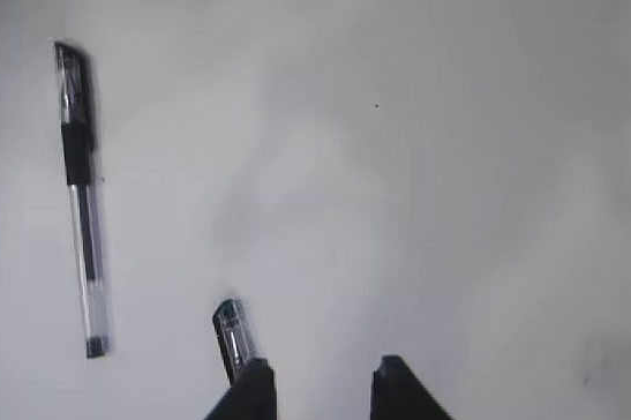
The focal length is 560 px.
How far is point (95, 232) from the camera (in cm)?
27.4
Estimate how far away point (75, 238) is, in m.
0.273
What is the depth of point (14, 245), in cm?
28.0
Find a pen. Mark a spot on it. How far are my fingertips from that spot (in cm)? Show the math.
Where the fingertips would meet: at (321, 373), depth ≈ 12.1 cm
Pen: at (74, 81), depth ≈ 26.7 cm
Ahead = object depth − fingertip depth = 26.7 − 12.1 = 14.6 cm
Right of the fingertips ≈ -11.7 cm
Down from the fingertips ≈ -10.6 cm
Distance = √(ahead² + right² + down²) = √(14.6² + (-11.7)² + (-10.6)²) = 21.5 cm
